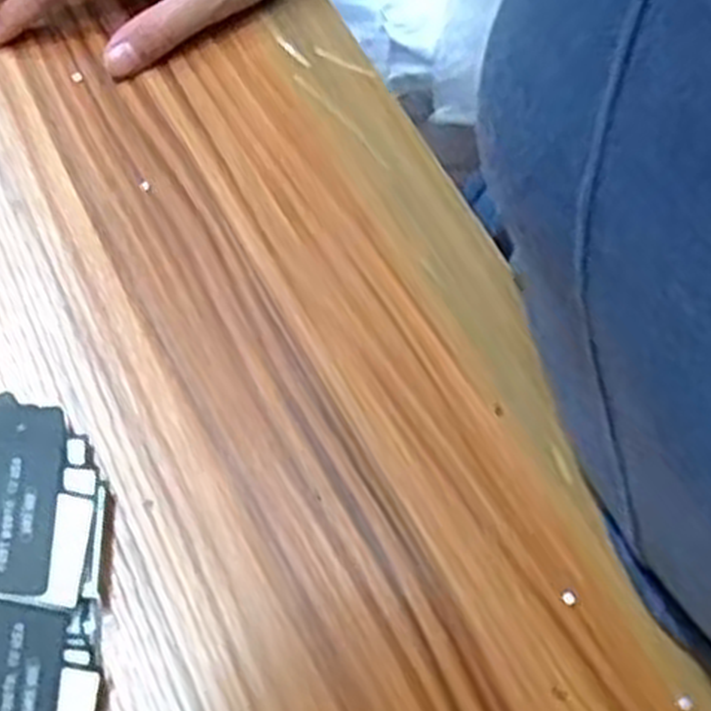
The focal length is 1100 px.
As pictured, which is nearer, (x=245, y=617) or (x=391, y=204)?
(x=245, y=617)

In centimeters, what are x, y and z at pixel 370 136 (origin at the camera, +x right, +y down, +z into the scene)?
(0.6, -8.7, 43.2)

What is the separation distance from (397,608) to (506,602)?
3.4cm

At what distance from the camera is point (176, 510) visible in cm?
37.3

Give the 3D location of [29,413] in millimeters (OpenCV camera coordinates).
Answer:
(-110, 20, 367)

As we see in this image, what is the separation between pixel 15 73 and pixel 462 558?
26.0 centimetres

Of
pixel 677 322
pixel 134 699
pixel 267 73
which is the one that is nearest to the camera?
pixel 677 322

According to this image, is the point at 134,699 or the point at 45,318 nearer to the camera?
the point at 134,699

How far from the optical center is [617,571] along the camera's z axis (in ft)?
1.23

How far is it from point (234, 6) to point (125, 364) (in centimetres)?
15.8

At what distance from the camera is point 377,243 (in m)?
0.41

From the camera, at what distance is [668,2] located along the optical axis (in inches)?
8.74

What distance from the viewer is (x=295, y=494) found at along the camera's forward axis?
37.7 centimetres

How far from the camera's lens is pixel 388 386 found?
0.39m

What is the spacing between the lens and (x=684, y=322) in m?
0.25

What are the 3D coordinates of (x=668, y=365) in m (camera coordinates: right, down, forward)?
(0.068, 0.001, 0.257)

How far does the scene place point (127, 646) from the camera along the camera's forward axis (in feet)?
1.16

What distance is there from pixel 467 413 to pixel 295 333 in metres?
0.07

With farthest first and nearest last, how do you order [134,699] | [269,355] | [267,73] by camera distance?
[267,73], [269,355], [134,699]

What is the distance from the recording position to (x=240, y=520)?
0.37 m

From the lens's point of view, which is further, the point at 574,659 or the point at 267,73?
the point at 267,73

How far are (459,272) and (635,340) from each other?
150 millimetres

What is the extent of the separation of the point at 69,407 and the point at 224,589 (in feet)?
0.27
